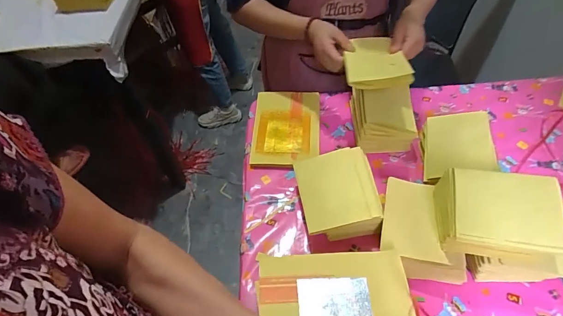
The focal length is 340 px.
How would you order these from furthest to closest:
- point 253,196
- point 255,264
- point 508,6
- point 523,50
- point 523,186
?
point 523,50 → point 508,6 → point 253,196 → point 255,264 → point 523,186

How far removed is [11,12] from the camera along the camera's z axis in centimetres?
124.4

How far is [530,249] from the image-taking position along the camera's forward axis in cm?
52.3

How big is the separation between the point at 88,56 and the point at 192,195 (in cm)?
83.2

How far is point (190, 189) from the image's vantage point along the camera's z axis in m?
1.674

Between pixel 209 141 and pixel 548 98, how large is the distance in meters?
1.481

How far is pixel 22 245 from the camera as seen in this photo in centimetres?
19.1

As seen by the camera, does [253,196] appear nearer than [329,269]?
No

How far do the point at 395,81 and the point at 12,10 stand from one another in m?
1.410

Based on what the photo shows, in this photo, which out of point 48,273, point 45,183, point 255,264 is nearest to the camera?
point 48,273

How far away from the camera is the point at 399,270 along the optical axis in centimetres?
52.3

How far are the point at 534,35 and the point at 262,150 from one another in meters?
1.458

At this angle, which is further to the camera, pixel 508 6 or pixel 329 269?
pixel 508 6

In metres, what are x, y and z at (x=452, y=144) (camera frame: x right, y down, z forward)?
(0.340, -0.026, 0.675)

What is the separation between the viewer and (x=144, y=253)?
33.0cm

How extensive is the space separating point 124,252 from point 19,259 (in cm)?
14.2

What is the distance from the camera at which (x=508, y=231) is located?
20.20 inches

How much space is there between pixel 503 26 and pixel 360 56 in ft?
3.877

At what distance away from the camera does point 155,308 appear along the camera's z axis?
0.324 meters

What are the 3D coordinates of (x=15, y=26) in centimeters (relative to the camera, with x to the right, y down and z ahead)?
(-100.2, -49.6, 127.7)

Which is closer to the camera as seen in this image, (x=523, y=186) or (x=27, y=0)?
(x=523, y=186)

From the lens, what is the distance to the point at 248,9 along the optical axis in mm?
782

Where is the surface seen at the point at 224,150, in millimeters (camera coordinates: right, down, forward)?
(-291, -37, 1729)
